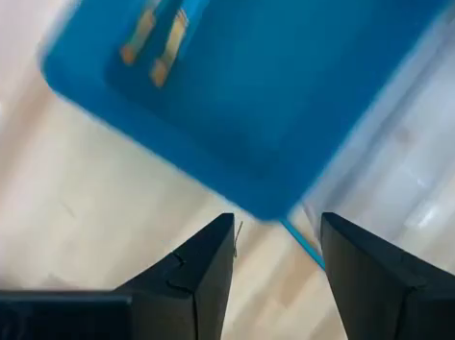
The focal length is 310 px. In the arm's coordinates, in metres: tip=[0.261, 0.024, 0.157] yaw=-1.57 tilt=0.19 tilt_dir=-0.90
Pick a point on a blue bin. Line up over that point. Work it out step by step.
Blue bin: at (290, 60)
Where the gripper would land: (234, 148)
Error right in the image: about 0.048 m
Error up in the image: about 0.074 m
Image right, in the arm's axes = (cos(yaw), sin(yaw)) = (cos(-1.57), sin(-1.57)) = (0.001, -1.000)
Image up, in the arm's axes = (-sin(yaw), cos(yaw)) = (1.000, 0.001)
Move = error right * image right + error up * image up = 0.048 * (0.001, -1.000) + 0.074 * (1.000, 0.001) = (0.074, -0.048) m
New position = tip + move = (0.261, 0.024) + (0.074, -0.048) = (0.335, -0.024) m
Length of the move = sqrt(0.074^2 + (-0.048)^2) = 0.088 m
Lined up before the move (within 0.02 m)? 0.088 >= 0.02, so no
